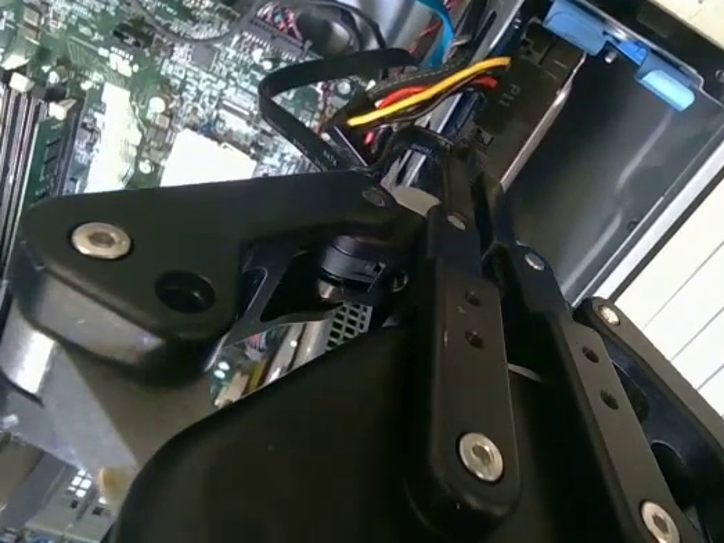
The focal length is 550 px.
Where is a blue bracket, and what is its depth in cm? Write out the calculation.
Pixel: (579, 27)
Edges: (550, 8), (693, 98)
Size in pixels = sqrt((693 - 550)**2 + (98 - 8)**2) = 169 px
Actual size ~ 4.7 cm
Distance = focal length * actual size / size in pixels = 550 * 4.7 / 169 = 15.3 cm
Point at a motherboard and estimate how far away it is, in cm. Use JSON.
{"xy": [112, 105], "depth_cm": 29.9}
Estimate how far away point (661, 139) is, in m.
0.190
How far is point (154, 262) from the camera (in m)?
0.072
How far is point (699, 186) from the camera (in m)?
0.160
